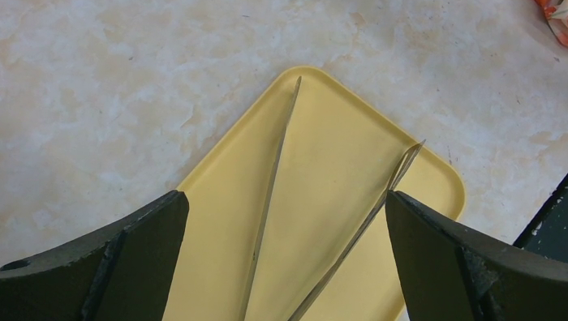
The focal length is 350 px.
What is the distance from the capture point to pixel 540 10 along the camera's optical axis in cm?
42.1

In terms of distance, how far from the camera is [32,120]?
0.330 m

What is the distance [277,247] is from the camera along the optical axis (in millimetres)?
316

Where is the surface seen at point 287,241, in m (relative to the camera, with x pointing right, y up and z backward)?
(0.003, -0.074, -0.318)

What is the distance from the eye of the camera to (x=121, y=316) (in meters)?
0.090

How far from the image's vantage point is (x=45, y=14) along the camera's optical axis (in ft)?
1.184

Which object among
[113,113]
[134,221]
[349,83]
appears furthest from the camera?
[349,83]

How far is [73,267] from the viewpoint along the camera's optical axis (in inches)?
2.81

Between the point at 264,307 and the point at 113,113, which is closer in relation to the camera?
the point at 264,307

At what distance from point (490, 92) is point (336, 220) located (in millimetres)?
230

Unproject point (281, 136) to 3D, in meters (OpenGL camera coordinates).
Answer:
(-0.003, 0.023, -0.343)

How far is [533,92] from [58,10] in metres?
0.525

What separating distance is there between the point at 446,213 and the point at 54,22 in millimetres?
443

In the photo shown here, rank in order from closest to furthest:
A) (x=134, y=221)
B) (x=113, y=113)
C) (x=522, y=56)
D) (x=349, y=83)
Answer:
(x=134, y=221) → (x=113, y=113) → (x=349, y=83) → (x=522, y=56)

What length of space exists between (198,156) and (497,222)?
300 millimetres

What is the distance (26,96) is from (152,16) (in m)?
0.147

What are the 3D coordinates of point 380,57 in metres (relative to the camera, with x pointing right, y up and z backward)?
(0.107, 0.114, -0.383)

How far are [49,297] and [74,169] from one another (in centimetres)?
30.1

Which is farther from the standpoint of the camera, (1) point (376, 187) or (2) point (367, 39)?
(2) point (367, 39)

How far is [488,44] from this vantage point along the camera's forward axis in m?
0.401

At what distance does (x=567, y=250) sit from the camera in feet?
1.114

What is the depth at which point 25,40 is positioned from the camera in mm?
351
